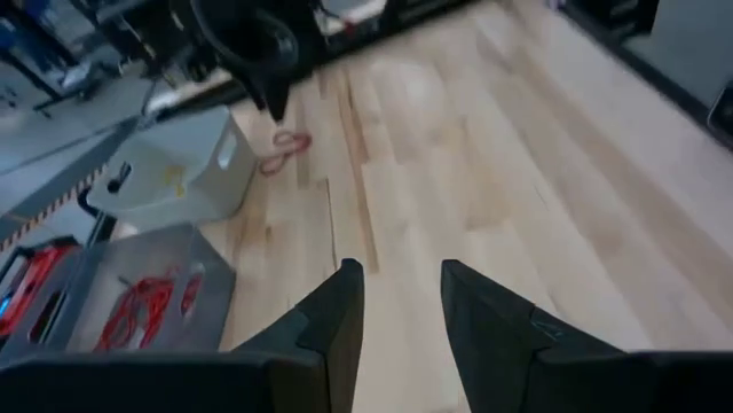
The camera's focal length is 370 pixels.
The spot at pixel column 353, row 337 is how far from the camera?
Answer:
Around 8.3 centimetres.
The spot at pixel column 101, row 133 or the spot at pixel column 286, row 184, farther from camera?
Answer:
The spot at pixel column 101, row 133 is deeper.
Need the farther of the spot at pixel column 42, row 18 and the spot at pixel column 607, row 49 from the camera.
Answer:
Probably the spot at pixel column 42, row 18.
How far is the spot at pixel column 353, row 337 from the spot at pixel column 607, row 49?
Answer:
~50.4 centimetres
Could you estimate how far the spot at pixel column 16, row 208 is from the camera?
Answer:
Roughly 284.8 centimetres from the viewpoint.
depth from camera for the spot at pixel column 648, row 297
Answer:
Roughly 26.7 centimetres from the viewpoint.
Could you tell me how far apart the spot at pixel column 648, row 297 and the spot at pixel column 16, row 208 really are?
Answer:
Estimated: 391.3 centimetres.
